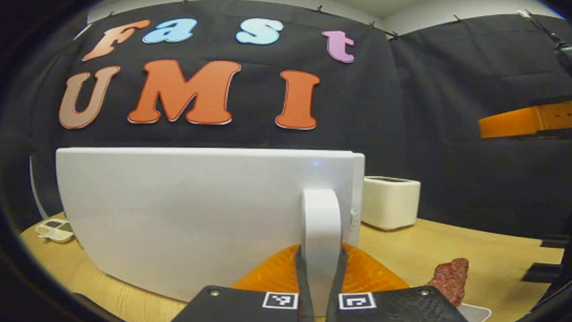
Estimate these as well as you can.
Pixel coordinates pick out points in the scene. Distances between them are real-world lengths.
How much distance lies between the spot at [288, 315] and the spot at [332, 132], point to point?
33.1 inches.
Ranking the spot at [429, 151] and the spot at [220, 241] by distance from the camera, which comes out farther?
The spot at [429, 151].
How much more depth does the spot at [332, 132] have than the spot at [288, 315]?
31.3 inches.
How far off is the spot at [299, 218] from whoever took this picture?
5.7 inches.
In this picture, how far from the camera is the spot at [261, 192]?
5.7 inches.
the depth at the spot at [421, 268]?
10.9 inches.
